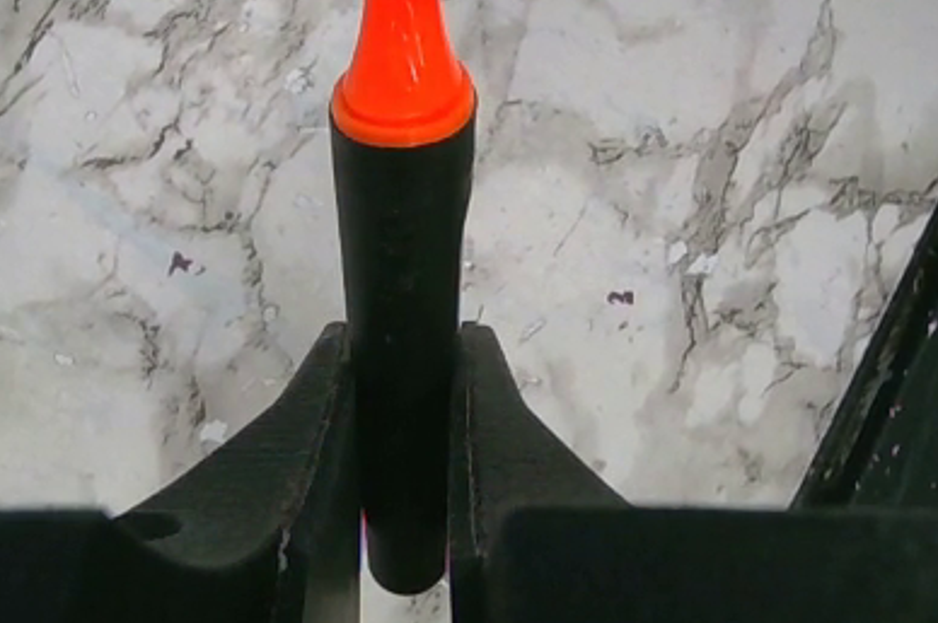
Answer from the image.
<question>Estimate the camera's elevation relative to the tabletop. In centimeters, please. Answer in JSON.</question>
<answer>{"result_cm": 26.9}</answer>
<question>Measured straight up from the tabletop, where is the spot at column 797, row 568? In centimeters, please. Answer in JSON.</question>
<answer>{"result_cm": 23.7}</answer>
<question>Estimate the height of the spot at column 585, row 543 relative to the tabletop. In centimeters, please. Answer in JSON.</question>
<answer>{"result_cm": 23.3}</answer>
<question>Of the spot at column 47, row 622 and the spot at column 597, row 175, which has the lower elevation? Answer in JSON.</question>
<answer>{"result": "spot at column 597, row 175"}</answer>
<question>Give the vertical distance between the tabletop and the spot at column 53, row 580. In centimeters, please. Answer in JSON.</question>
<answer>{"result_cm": 22.8}</answer>
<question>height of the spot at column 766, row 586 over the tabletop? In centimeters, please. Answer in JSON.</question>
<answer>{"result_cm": 23.7}</answer>
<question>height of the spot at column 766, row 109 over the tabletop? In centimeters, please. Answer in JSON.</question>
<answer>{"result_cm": 0.0}</answer>
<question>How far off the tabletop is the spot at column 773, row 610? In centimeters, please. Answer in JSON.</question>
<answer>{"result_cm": 23.7}</answer>
